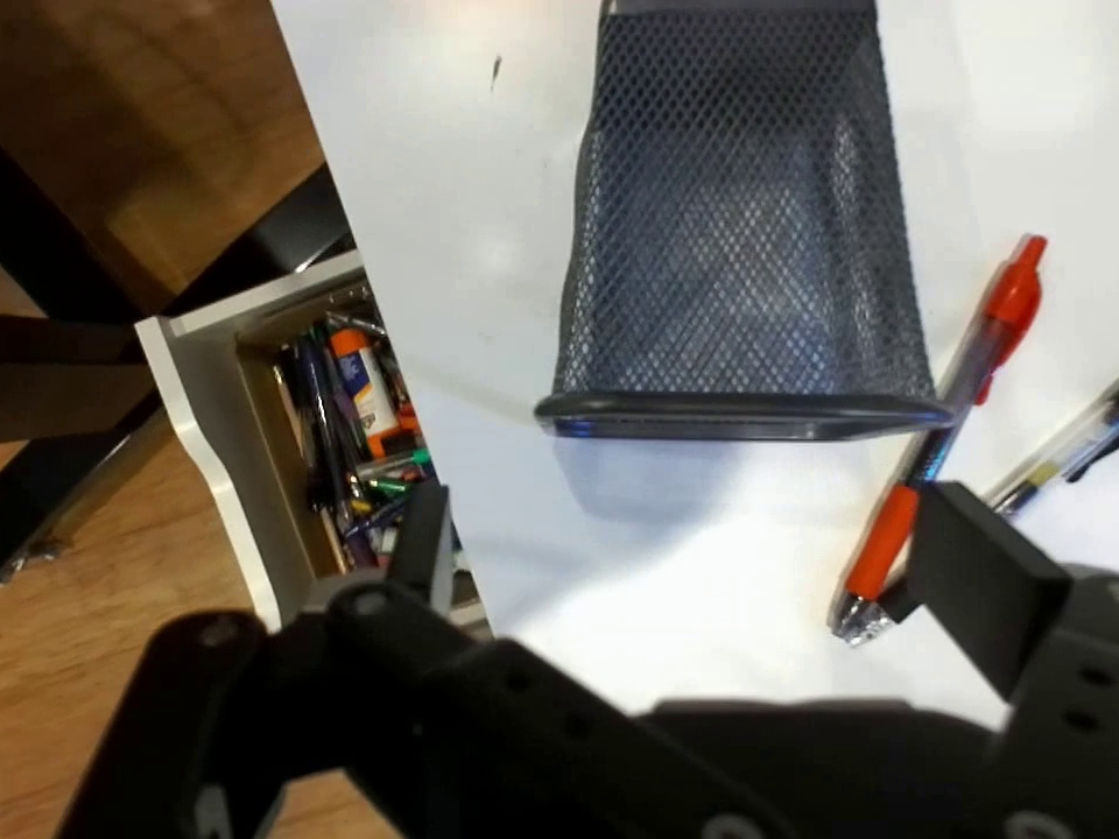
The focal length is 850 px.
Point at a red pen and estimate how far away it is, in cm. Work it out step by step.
Location: (859, 619)
Opposite edges: (846, 638), (1041, 237)
Span in the image = √((1041 − 846)² + (638 − 237)²) = 446 px
Physical span ≈ 14.6 cm
Distance = focal length × physical span ÷ span in the image = 850 × 14.6 ÷ 446 = 27.8 cm
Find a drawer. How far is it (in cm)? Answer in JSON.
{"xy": [212, 347], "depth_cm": 61.3}
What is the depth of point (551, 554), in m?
0.301
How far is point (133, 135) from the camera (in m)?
1.053
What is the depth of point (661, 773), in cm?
7.5
